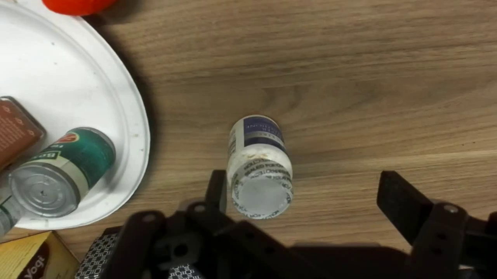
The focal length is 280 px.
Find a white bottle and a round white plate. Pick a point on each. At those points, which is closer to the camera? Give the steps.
White bottle: at (259, 171), depth ≈ 17.8 cm
Round white plate: at (64, 74), depth ≈ 22.2 cm
Depths: 17.8 < 22.2
Closer to the camera: white bottle
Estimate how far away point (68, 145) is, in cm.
21.5
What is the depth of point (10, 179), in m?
0.192
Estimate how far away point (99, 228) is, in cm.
30.0
